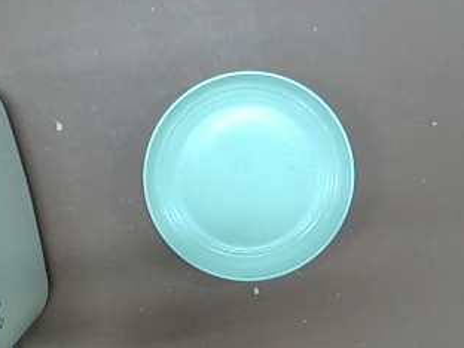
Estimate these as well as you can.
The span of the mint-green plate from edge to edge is 198 millimeters.
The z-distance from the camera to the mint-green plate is 557 millimeters.
